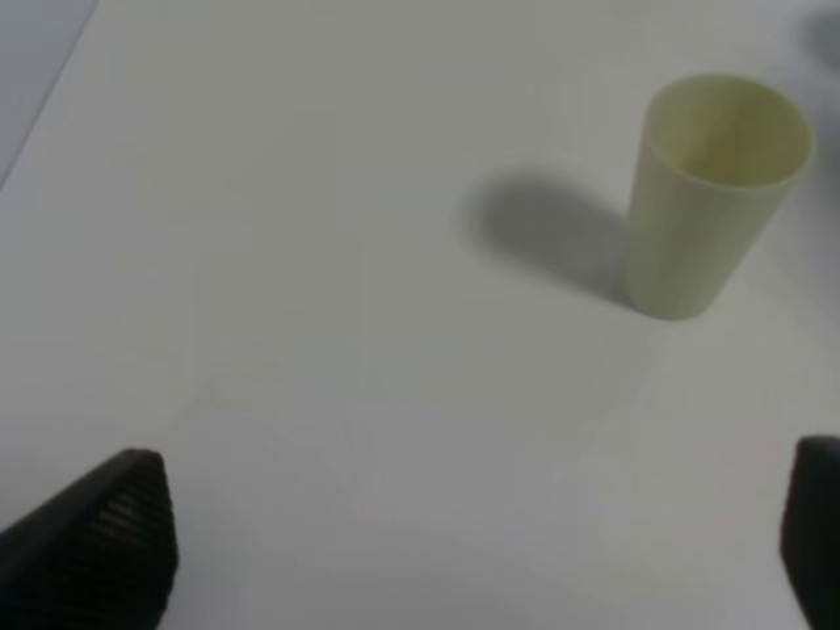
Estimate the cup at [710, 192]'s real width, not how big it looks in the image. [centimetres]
The span of the cup at [710, 192] from edge to edge is 5.8 centimetres.
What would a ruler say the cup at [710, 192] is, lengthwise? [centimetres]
Physically, the cup at [710, 192] is about 10.8 centimetres in length.
